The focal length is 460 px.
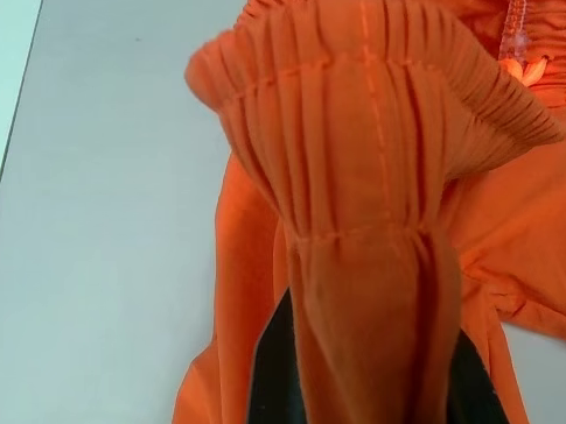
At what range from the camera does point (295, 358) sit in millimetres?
65

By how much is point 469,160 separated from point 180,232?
0.175 metres

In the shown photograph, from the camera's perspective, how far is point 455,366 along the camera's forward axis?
0.065 m

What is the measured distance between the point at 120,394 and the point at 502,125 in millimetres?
192

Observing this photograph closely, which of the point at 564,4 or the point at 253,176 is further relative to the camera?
the point at 564,4

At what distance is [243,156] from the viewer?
0.066 meters

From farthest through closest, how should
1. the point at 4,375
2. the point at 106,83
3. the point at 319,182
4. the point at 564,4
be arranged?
the point at 106,83, the point at 4,375, the point at 564,4, the point at 319,182

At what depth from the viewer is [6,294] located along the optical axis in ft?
0.764

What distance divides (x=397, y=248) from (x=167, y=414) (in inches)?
6.79

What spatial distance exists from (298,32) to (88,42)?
29.8 centimetres

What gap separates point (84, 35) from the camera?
316mm

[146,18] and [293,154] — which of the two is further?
[146,18]

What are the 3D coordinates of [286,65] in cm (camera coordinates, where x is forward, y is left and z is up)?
(6.1, 0.0, 1.9)

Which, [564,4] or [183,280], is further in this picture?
[183,280]

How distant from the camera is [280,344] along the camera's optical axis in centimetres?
6.7

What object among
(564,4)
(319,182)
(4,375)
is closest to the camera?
(319,182)

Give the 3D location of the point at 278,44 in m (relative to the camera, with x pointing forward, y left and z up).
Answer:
(0.061, 0.001, 0.022)

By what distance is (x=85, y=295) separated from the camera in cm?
22.6

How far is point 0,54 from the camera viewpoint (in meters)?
0.319

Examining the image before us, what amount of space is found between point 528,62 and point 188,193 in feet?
0.568

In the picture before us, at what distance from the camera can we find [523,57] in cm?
11.1

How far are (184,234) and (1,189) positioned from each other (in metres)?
0.117

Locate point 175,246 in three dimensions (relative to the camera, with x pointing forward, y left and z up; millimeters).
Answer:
(230, 53, -17)
